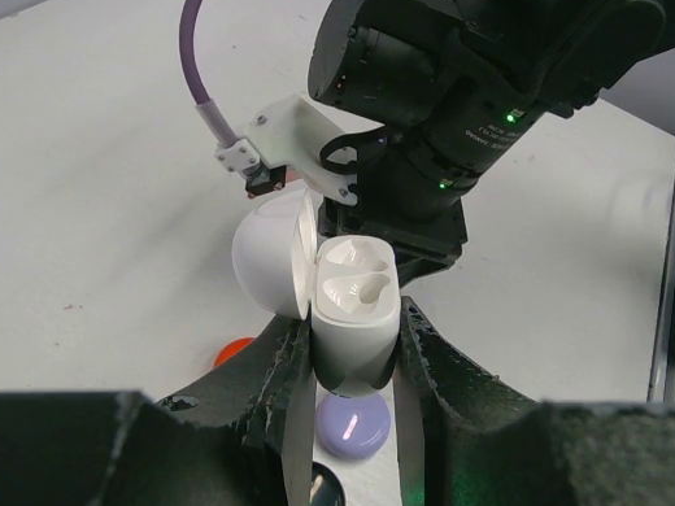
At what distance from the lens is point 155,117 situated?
1.574 ft

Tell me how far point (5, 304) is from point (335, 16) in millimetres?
290

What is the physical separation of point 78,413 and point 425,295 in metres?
0.400

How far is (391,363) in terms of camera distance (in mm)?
120

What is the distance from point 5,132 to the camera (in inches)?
17.04

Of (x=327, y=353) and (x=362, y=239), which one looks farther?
(x=362, y=239)

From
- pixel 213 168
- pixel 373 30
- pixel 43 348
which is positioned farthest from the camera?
pixel 213 168

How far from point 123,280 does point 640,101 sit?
0.707m

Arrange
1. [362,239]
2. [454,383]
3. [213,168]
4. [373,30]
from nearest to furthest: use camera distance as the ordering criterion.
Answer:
[454,383]
[362,239]
[373,30]
[213,168]

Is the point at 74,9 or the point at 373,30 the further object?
the point at 74,9

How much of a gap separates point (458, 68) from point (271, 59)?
39.0 centimetres

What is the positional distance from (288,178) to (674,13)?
0.207 m

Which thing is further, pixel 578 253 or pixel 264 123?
pixel 578 253

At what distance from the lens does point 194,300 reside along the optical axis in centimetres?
37.8

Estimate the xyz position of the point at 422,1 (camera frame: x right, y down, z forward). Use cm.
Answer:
(3.6, -10.5, 21.0)

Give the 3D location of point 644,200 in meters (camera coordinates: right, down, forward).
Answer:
(0.351, -0.060, 0.565)

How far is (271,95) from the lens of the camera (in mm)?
533

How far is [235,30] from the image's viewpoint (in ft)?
1.932

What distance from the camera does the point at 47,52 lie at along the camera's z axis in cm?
50.0

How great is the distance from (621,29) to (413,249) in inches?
6.87

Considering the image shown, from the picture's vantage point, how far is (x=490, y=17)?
0.229 metres

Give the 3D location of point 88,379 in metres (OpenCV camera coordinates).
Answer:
(-0.159, 0.081, 0.331)

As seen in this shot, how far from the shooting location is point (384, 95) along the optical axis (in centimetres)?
23.7
